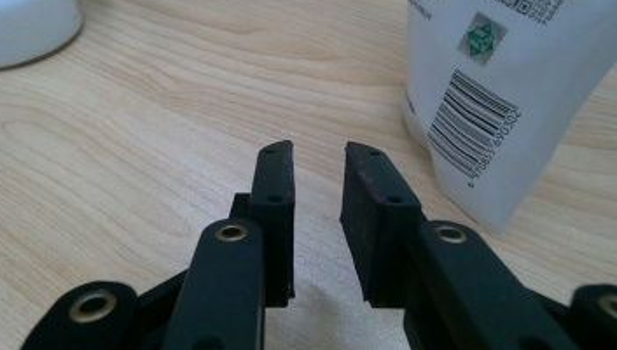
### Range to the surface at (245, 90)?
184 millimetres

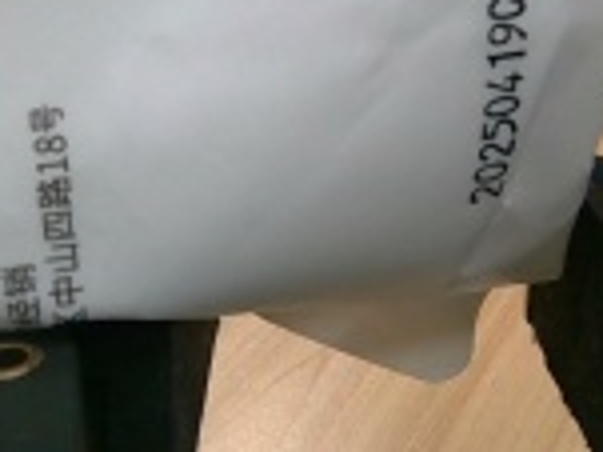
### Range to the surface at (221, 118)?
62 millimetres

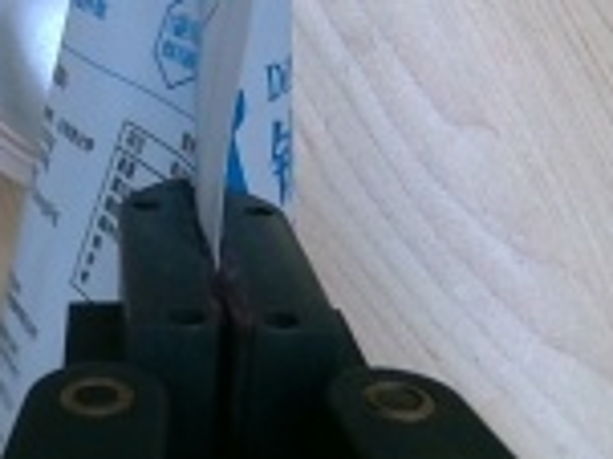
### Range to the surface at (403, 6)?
295 millimetres

